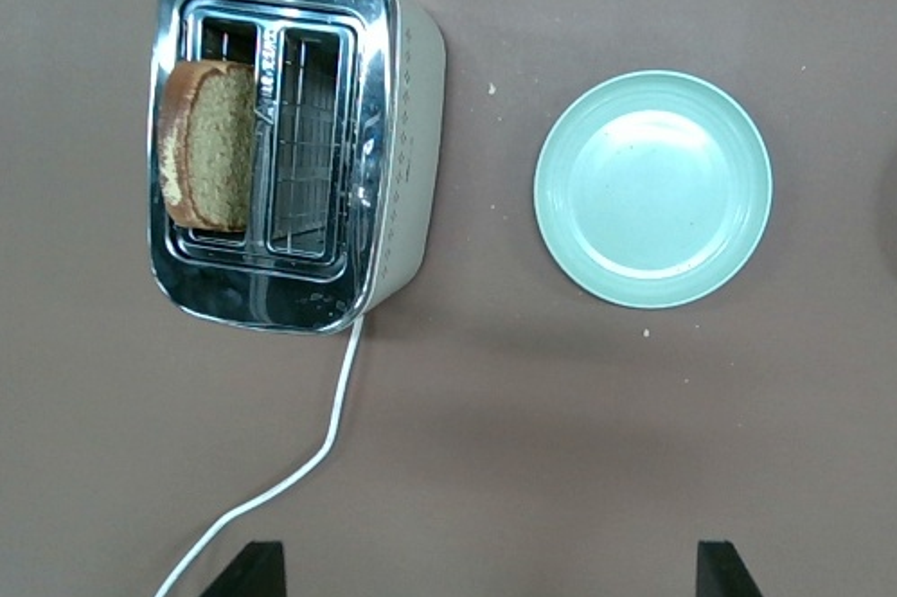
What is the two-direction offset between the gripper axis and the bread slice at pixel x=205, y=123? (in centimetres) Count right and down as positive.
-18.7, -14.0
How far is the toaster at pixel x=342, y=51 from my fingertips? (in centimetres)
34.9
After going 30 cm forward, am I still short of the bread slice at pixel x=205, y=123?
no
